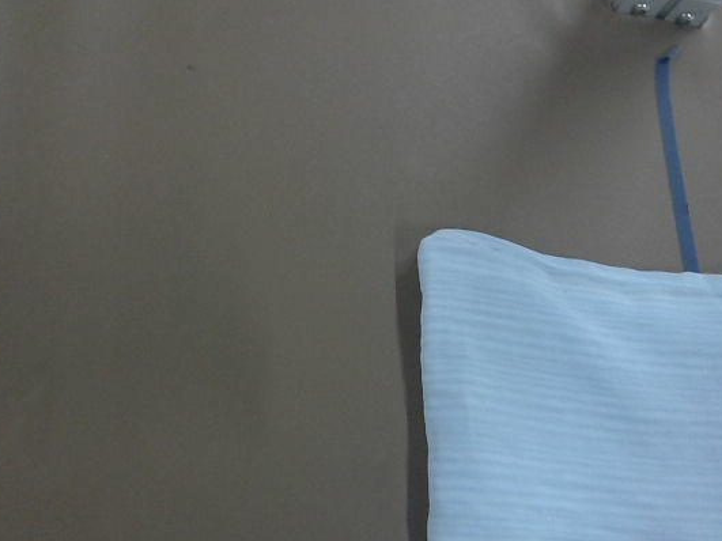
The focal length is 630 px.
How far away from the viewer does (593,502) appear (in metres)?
0.289

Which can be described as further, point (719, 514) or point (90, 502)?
point (719, 514)

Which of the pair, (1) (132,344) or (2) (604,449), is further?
(2) (604,449)

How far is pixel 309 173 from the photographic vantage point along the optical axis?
0.317 metres

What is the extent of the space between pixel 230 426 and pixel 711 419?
0.238 metres

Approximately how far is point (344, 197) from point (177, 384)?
121mm

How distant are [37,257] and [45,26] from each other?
4.86 inches

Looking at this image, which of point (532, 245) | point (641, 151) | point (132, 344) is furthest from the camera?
point (641, 151)

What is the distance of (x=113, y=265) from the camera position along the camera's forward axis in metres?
0.277

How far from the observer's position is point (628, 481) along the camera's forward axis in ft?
0.974

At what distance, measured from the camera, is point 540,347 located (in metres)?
0.312

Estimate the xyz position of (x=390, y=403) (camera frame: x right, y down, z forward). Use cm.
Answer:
(1.3, 6.0, 28.4)

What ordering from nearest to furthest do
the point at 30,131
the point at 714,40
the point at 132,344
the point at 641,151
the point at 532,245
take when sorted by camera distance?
the point at 132,344, the point at 30,131, the point at 532,245, the point at 641,151, the point at 714,40

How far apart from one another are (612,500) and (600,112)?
0.217 m

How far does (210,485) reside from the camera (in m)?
0.254

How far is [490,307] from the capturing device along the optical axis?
31.2 centimetres

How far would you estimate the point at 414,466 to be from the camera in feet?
0.905

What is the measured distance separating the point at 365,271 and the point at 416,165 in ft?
0.223

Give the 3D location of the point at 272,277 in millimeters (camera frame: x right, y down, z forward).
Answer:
(-41, 3, 292)

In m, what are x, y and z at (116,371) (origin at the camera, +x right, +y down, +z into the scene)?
(-0.102, 0.042, 0.262)

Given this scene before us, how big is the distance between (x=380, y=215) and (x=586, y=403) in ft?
0.446

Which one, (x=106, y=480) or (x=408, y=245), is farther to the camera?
(x=408, y=245)

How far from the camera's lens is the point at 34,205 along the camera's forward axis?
0.914 ft
